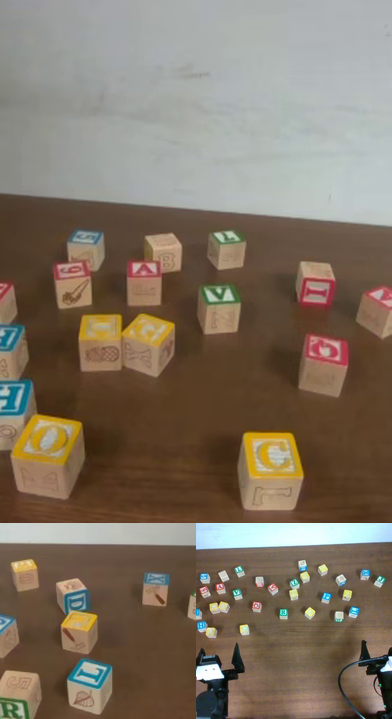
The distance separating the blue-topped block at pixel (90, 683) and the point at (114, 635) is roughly 11.4 cm.
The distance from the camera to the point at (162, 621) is 43.1 cm.
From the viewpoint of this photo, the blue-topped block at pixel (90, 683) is 30.3 cm away.
